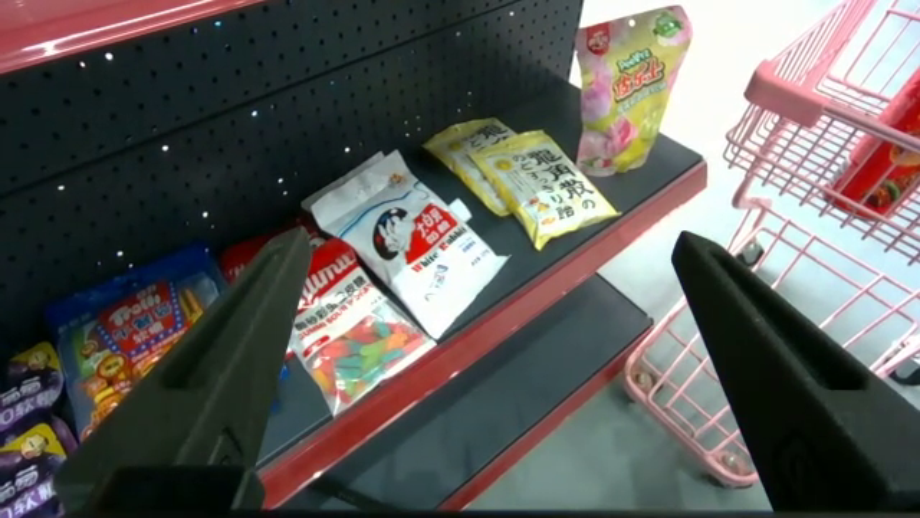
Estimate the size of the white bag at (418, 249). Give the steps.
Real span ≈ 20.8 cm
Edge pixels: (348, 181), (471, 300)
Span in the image = sqrt((471 - 348)^2 + (300 - 181)^2) = 171 px
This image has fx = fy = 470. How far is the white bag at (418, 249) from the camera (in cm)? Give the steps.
Depth = focal length * real span / span in the image = 470 * 20.8 / 171 = 57.2 cm
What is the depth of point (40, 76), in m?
0.39
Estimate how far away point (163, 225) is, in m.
0.53
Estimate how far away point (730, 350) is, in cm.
10.3
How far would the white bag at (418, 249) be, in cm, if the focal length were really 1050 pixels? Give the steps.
Depth = focal length * real span / span in the image = 1050 * 20.8 / 171 = 127.7 cm
